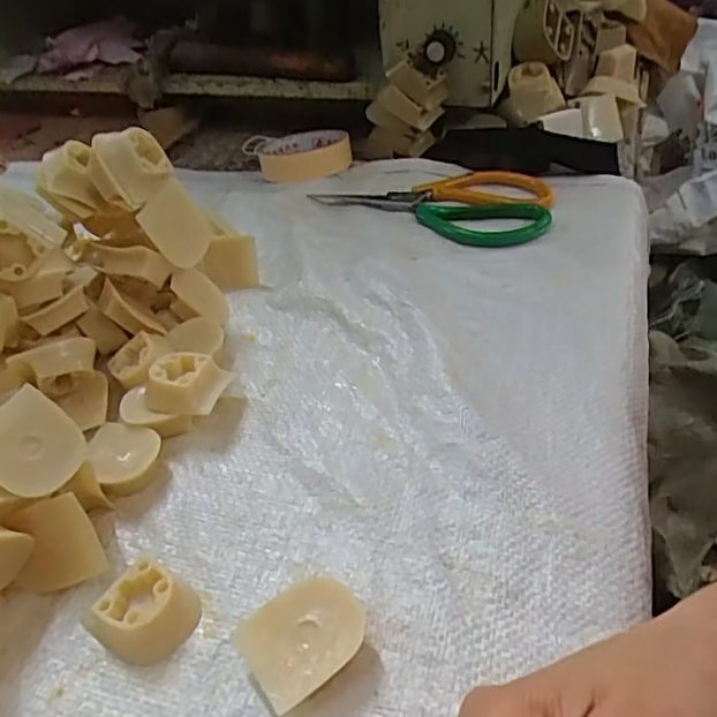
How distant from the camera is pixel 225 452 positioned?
0.346 m

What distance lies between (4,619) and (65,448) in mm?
77

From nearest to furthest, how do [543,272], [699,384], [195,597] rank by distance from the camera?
[195,597] < [543,272] < [699,384]

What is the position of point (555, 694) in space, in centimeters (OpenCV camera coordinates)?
(5.1, 8.8, 16.9)

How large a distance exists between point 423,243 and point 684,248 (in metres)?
0.874

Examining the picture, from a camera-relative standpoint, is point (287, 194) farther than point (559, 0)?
No

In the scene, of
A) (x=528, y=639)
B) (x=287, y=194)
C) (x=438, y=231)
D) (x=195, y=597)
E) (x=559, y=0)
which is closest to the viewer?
(x=528, y=639)

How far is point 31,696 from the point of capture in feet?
0.842

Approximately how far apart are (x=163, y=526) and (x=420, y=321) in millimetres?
186

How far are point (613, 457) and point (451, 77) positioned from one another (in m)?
0.383

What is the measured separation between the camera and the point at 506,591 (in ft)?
0.888

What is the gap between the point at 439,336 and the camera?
385mm

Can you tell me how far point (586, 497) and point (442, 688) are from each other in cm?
11.3

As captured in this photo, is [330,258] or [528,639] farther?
[330,258]

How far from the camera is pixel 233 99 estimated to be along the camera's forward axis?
2.221 ft

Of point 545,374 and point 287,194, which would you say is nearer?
point 545,374

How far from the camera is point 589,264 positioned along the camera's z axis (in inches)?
17.79

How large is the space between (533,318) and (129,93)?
0.507 metres

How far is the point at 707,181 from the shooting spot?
1.078 m

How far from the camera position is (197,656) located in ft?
0.864

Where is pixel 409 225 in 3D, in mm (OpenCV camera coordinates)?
(40, -105, 507)

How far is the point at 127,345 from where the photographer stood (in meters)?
0.390

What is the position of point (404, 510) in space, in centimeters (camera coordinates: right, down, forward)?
(2.2, 7.2, 30.4)
